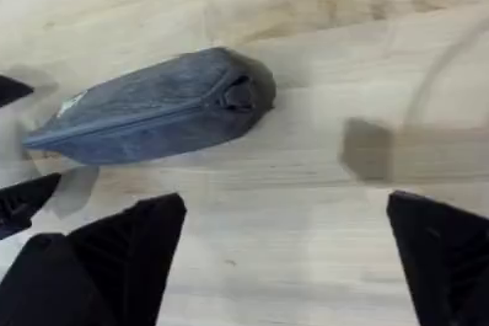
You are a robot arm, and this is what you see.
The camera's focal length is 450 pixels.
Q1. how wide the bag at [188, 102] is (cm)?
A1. 8.2 cm

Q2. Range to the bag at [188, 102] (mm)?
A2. 357 mm

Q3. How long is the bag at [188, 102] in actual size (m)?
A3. 0.237 m

